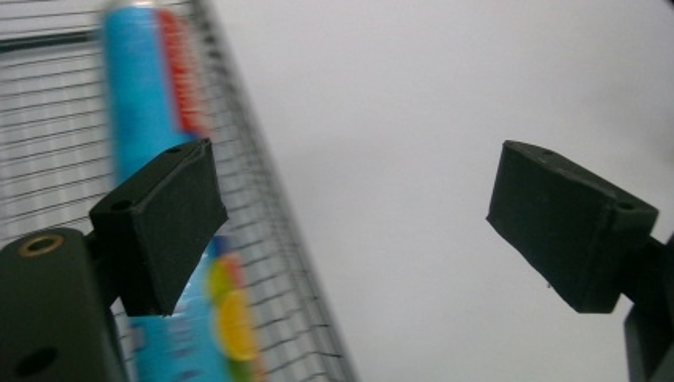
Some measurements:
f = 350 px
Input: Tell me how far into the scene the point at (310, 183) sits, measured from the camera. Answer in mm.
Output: 255 millimetres
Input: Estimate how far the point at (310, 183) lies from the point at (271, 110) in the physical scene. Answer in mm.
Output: 69 millimetres
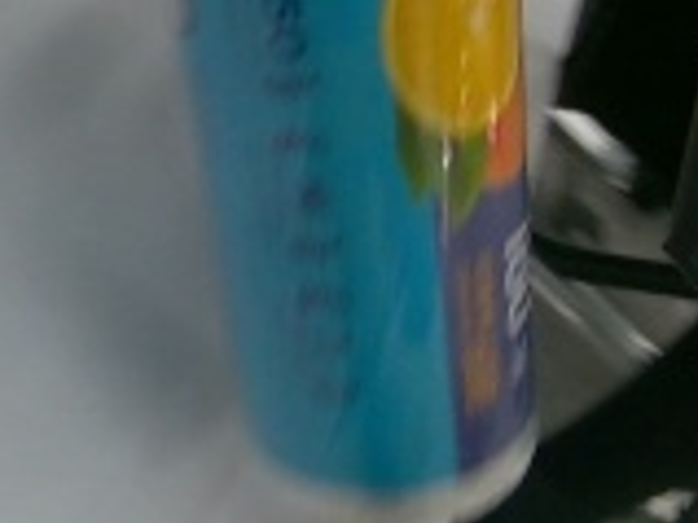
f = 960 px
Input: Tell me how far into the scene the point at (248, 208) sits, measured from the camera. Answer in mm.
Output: 156 millimetres
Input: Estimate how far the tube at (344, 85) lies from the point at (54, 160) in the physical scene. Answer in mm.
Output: 108 millimetres
